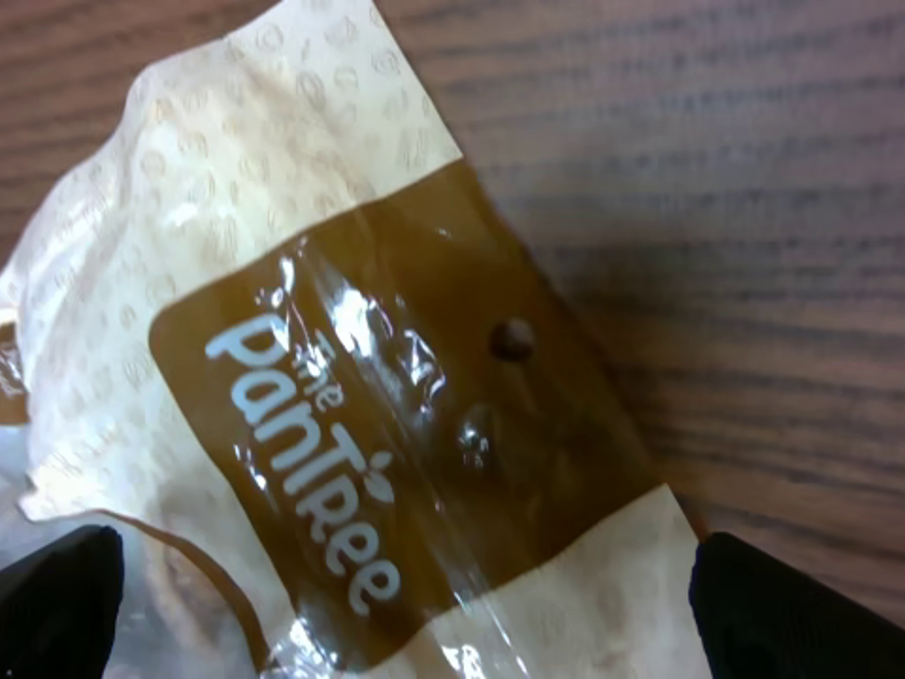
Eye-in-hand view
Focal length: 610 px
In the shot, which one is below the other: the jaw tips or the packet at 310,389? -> The jaw tips.
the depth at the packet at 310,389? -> 10.9 centimeters.
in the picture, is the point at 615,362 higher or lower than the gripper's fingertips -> Higher.
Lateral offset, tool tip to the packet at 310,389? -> Left by 1.8 centimeters.
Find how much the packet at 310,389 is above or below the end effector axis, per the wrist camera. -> Up by 1.7 centimeters.
